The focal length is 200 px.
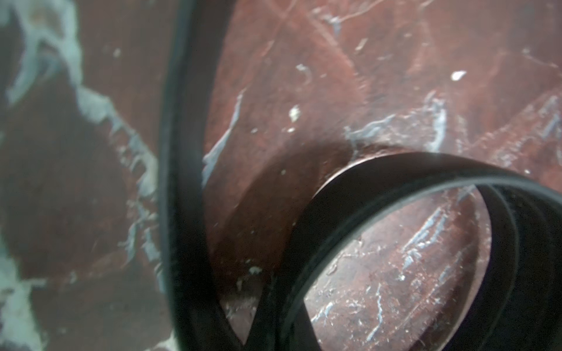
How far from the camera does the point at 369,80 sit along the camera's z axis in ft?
0.270

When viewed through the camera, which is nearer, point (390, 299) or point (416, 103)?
point (416, 103)

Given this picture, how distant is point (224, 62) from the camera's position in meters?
0.073

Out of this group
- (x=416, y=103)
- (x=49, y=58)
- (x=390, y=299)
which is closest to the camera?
(x=49, y=58)

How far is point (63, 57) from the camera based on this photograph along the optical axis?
6.6 cm

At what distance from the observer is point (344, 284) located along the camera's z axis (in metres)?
0.104

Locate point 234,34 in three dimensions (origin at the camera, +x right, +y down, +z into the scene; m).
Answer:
(-0.017, -0.048, 0.072)

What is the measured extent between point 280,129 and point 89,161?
0.074 metres

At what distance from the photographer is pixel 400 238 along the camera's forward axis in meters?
0.102

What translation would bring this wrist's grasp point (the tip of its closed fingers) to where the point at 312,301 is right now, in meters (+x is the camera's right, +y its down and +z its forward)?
(0.017, 0.012, 0.008)

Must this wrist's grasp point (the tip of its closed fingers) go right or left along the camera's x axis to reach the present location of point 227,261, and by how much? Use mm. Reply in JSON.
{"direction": "left", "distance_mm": 25}

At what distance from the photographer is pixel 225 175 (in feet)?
0.271

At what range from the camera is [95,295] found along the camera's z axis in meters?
0.086

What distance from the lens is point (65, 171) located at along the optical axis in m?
0.074

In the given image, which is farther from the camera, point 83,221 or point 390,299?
point 390,299

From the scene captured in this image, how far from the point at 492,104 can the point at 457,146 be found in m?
0.023

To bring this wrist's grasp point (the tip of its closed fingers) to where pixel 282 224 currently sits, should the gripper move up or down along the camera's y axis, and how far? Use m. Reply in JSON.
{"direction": "up", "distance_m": 0.029}

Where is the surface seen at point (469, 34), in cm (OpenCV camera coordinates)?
(8.1, -5.6, 8.4)

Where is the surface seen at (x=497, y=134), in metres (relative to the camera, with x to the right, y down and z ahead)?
(0.107, -0.019, 0.097)

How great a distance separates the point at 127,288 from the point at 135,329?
0.021 metres

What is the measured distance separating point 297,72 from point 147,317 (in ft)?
0.403

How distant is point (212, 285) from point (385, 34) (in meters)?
0.127

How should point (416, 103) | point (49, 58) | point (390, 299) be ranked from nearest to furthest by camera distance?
1. point (49, 58)
2. point (416, 103)
3. point (390, 299)

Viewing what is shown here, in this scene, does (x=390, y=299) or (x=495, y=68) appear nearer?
(x=495, y=68)

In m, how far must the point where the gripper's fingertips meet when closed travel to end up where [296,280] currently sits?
0.033

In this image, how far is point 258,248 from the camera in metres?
0.092

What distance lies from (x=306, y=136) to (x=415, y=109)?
0.051m
